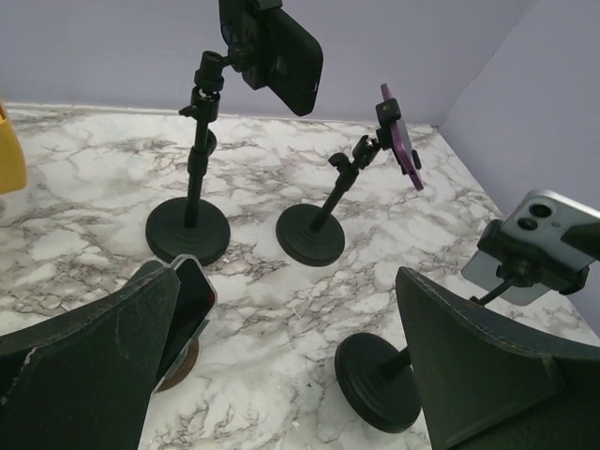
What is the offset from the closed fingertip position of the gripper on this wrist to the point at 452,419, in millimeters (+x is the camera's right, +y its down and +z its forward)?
(46, 31, -54)

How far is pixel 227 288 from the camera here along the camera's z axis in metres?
0.480

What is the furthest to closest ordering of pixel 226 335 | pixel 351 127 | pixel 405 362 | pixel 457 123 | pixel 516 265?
1. pixel 457 123
2. pixel 351 127
3. pixel 226 335
4. pixel 405 362
5. pixel 516 265

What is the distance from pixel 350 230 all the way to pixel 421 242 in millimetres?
145

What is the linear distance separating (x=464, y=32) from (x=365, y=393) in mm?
732

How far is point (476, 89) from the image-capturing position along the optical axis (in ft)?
2.885

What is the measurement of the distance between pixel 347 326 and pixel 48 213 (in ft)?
1.361

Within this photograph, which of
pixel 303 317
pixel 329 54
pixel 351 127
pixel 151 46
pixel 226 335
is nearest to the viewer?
pixel 226 335

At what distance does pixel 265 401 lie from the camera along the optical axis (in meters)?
0.413

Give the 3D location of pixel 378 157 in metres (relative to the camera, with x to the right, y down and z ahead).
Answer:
(0.160, -0.152, 0.782)

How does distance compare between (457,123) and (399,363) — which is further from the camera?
(457,123)

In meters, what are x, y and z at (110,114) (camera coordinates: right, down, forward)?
(-0.314, -0.187, 0.593)

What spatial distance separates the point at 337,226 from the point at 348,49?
0.346 m

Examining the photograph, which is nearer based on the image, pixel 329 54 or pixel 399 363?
pixel 399 363

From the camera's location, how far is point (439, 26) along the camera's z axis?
0.714m

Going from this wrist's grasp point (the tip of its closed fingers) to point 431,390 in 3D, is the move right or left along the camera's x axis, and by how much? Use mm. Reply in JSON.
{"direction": "right", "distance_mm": 45}

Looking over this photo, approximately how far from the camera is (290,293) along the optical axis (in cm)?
50.8

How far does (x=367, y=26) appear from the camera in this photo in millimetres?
660

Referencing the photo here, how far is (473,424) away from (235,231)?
479mm

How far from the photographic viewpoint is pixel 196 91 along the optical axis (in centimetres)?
34.3

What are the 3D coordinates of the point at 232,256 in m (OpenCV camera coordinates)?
(-0.099, 0.037, 0.512)

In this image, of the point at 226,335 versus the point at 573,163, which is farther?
the point at 573,163

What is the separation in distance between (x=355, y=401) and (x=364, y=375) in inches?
1.18

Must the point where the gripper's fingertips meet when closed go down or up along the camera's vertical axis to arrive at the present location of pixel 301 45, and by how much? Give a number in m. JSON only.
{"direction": "up", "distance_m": 0.167}

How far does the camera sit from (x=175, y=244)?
473 mm

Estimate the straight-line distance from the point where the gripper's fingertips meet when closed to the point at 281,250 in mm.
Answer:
399

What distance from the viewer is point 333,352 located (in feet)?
1.570
